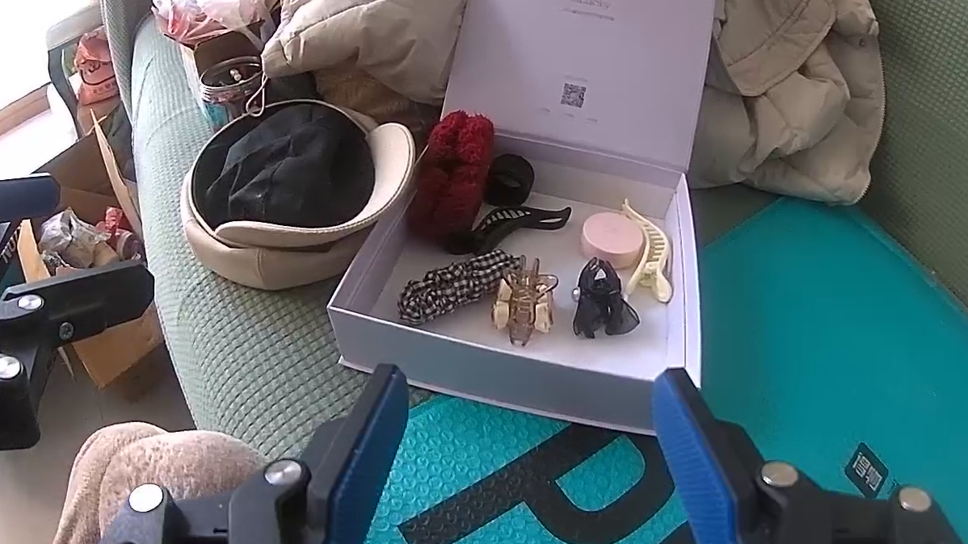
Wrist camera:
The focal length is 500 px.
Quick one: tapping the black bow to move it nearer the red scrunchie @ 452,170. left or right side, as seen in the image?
right
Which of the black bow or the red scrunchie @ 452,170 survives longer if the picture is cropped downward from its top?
the black bow
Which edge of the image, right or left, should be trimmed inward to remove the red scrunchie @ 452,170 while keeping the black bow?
left
